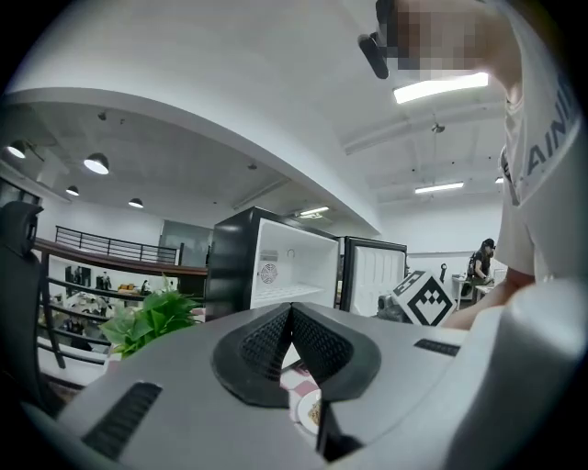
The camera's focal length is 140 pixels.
how much farther the spot at pixel (206, 245) is than the spot at pixel (232, 190): 1.24 metres
sensor-to-spot at pixel (172, 173) distance: 2.74 metres
the spot at pixel (376, 192) depth value: 3.80 metres
distance from the spot at pixel (376, 192) to the spot at pixel (318, 181): 3.03 metres
lens-to-spot at pixel (318, 181) distance: 1.86 metres
line length the spot at pixel (172, 173) to the spot at pixel (206, 245): 3.10 metres
